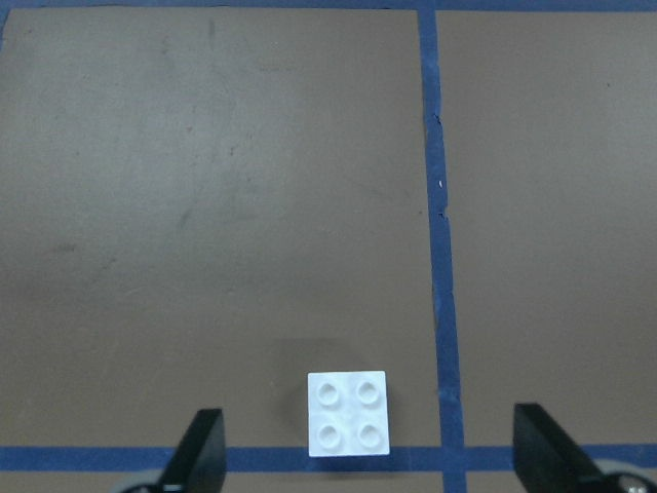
What is the distance between the camera and the spot at pixel (x=131, y=197)? The depth is 235 mm.
what is distance of the spot at pixel (x=368, y=225) to the camera Roughly 232 mm.
What distance is the spot at pixel (x=393, y=16) from the camera at? The spot at pixel (x=393, y=16) sits about 265 mm away.
Is the distance from the camera to the spot at pixel (x=585, y=95) greater than the distance to the spot at pixel (x=283, y=335)? True or false? true
Is distance camera to the spot at pixel (x=500, y=54) smaller than 640 mm? True or false? true
Less than 92 mm from the camera: is that where the spot at pixel (x=127, y=419) is? True or false? false
